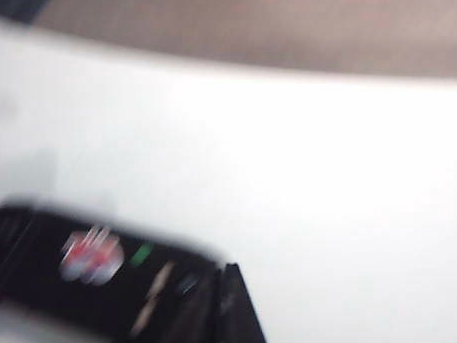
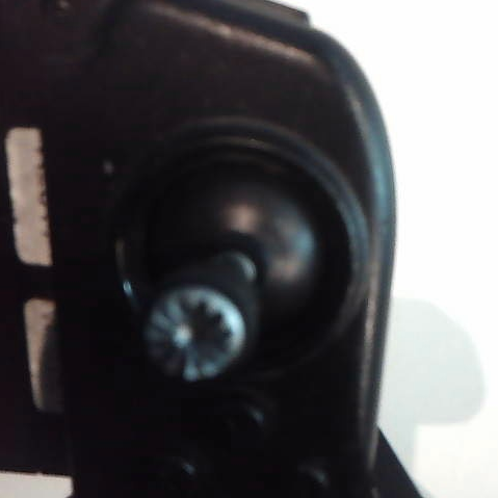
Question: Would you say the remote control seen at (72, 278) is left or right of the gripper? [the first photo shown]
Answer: left

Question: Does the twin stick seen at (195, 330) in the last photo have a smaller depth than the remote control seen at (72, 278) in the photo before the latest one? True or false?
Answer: true

